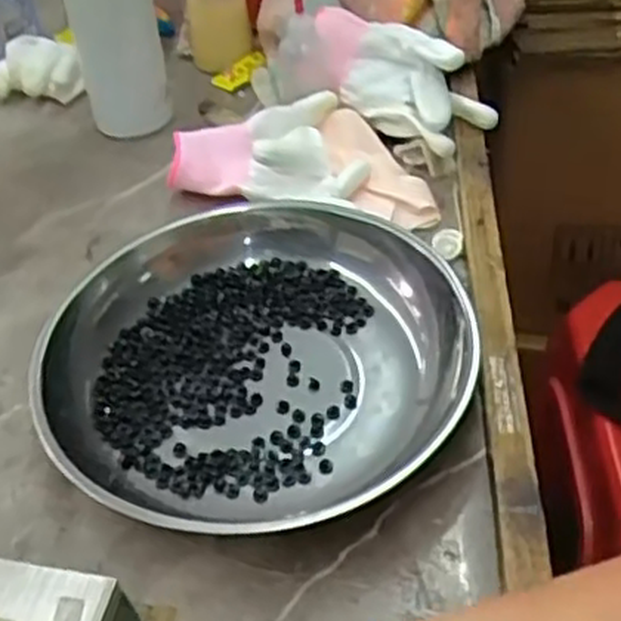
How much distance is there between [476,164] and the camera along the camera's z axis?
21.95 inches

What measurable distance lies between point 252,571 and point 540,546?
5.02 inches

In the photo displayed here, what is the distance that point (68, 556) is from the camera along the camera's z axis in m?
0.405

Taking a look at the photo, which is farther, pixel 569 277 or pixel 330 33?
pixel 569 277

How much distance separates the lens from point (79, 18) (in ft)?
2.012

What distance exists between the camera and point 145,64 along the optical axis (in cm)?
64.5

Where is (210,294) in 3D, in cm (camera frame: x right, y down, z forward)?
(-6.1, -1.0, 52.0)

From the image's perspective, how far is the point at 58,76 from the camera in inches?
27.29

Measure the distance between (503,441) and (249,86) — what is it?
0.414 m

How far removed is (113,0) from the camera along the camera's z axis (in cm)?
60.1

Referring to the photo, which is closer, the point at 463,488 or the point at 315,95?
the point at 463,488

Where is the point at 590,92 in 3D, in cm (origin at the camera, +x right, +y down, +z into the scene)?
(23.2, -18.1, 70.6)

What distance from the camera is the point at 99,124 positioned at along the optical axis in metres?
0.678

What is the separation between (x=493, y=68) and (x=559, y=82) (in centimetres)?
5.5

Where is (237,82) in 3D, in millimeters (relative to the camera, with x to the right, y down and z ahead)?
(-61, -191, 706)

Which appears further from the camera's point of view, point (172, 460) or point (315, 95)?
point (315, 95)

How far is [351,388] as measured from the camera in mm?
463

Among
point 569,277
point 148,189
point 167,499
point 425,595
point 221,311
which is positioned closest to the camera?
point 425,595

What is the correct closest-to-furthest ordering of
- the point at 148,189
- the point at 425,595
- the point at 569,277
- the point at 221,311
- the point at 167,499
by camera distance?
1. the point at 425,595
2. the point at 167,499
3. the point at 221,311
4. the point at 148,189
5. the point at 569,277

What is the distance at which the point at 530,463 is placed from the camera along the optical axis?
1.299 ft

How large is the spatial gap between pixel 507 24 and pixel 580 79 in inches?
3.09

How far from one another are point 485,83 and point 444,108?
16.3 cm

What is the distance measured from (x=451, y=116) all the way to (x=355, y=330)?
184 mm
